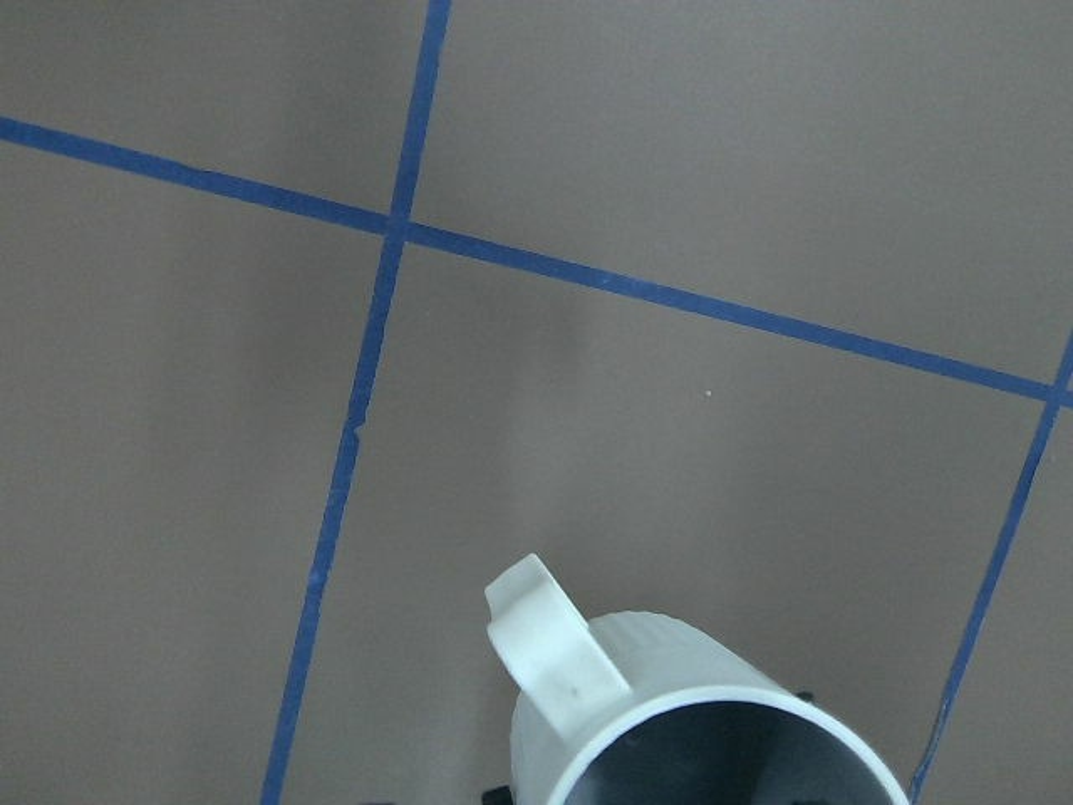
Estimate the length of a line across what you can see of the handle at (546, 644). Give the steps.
Physical span ~ 2.2 cm
Opposite edges: (508, 671), (585, 619)
Span in the image = sqrt((585 - 508)**2 + (671 - 619)**2) = 93 px
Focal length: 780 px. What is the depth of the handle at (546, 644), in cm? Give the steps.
Depth = focal length * physical span / span in the image = 780 * 2.2 / 93 = 18.5 cm
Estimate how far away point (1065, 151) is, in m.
0.430
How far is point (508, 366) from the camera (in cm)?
40.2
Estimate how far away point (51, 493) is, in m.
0.377
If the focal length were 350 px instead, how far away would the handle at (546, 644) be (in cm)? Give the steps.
Depth = focal length * physical span / span in the image = 350 * 2.2 / 93 = 8.3 cm
